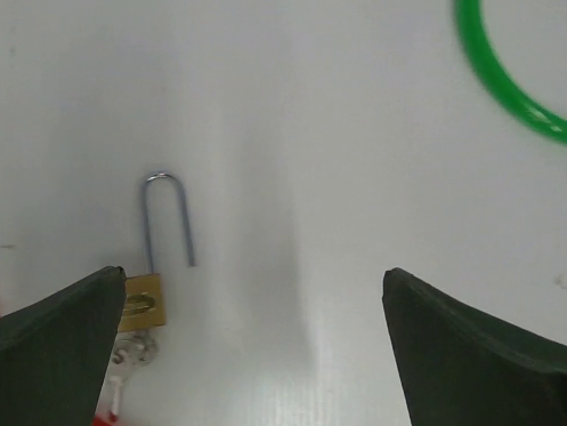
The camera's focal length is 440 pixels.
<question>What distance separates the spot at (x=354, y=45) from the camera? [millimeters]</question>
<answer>Close to 267 mm.</answer>
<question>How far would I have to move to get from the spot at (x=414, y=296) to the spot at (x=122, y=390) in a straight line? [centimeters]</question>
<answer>The distance is about 16.2 cm.</answer>
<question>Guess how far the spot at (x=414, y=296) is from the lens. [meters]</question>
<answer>Somewhere near 0.121 m.</answer>
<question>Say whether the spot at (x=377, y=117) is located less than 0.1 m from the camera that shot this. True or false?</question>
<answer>false</answer>
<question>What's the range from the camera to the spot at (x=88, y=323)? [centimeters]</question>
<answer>Roughly 11.6 cm.</answer>
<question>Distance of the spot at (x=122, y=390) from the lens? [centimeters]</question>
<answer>Maybe 21.4 cm.</answer>
